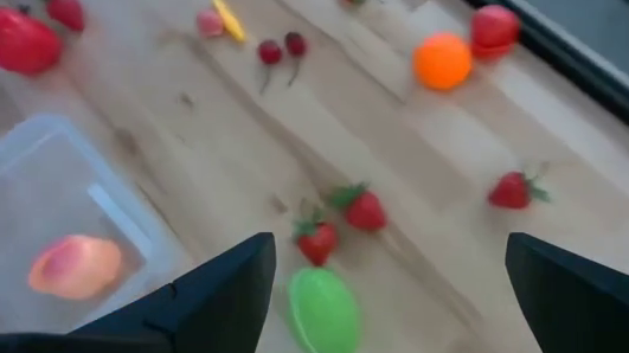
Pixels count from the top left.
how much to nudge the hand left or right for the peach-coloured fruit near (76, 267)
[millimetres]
Roughly 227mm left.
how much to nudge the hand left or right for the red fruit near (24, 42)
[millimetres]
Roughly 332mm left.
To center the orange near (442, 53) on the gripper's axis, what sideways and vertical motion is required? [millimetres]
Go 56mm right and 43mm up.
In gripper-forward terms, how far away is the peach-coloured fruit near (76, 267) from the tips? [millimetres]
149mm forward.
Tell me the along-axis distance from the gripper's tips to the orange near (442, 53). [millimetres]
Approximately 260mm.
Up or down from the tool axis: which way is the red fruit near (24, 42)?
You'd move up.
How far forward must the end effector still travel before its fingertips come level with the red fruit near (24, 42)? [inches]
11in in the pointing direction.
